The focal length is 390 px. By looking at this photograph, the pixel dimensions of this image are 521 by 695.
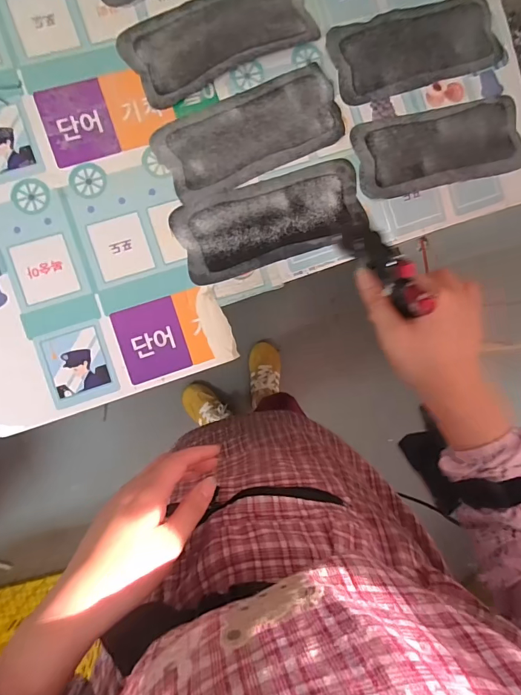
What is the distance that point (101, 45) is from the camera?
1.391ft

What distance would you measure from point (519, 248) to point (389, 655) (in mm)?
861

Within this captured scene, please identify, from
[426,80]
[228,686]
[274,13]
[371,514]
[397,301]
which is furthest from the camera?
[426,80]

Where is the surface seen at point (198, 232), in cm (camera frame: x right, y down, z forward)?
(-7.2, -13.5, 45.3)

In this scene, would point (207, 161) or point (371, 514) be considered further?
point (207, 161)

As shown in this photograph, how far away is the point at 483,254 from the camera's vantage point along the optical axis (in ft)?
2.889

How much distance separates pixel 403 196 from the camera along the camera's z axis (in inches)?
18.92

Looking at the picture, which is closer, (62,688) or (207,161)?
(62,688)

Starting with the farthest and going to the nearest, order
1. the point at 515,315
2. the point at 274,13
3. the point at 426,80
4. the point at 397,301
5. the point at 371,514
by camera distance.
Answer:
1. the point at 515,315
2. the point at 426,80
3. the point at 274,13
4. the point at 371,514
5. the point at 397,301

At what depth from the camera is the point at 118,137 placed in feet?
1.431

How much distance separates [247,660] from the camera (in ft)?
0.563

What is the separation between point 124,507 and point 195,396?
0.905 meters

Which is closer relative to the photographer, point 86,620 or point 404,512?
point 86,620

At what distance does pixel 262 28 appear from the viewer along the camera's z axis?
1.384 ft

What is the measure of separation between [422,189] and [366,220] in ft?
0.285

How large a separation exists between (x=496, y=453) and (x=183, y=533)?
232 millimetres

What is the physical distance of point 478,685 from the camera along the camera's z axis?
0.511 ft

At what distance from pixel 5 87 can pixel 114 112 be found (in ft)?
0.373

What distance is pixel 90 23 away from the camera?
0.419 metres

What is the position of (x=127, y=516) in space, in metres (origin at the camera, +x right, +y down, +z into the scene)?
(-0.091, 0.115, 0.282)

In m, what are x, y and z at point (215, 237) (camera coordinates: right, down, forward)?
(-0.053, -0.130, 0.455)

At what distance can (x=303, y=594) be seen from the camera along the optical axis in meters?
0.199

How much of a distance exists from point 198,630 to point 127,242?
1.249 feet
